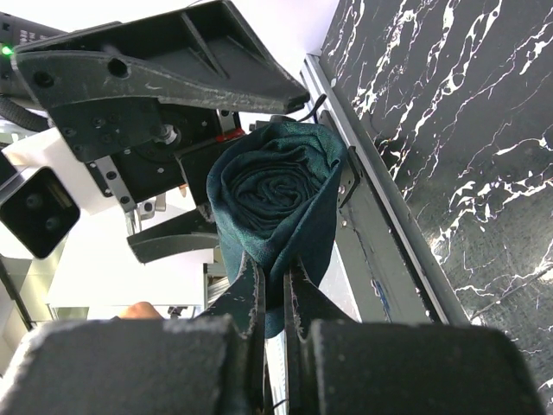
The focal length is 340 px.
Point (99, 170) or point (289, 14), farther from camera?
Point (289, 14)
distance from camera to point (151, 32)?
Approx. 0.155 m
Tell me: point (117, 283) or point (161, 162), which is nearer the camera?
Point (161, 162)
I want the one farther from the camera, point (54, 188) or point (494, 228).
Point (494, 228)
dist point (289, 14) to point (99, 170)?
Approx. 0.635 m
